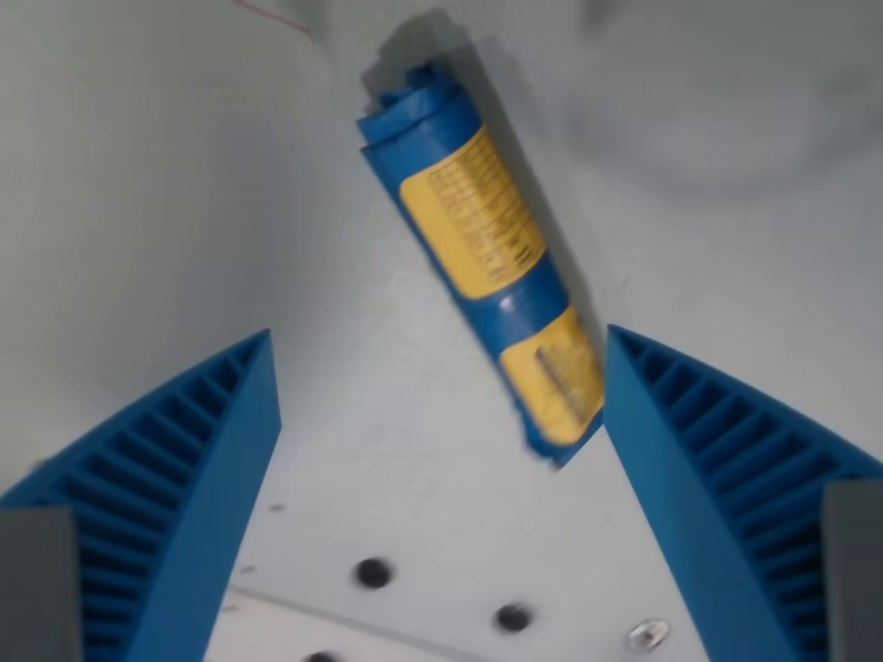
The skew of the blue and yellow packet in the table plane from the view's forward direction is 26 deg.
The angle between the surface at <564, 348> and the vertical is 70 deg.
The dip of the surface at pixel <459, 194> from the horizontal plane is 6 deg.
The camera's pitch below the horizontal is 65 deg.
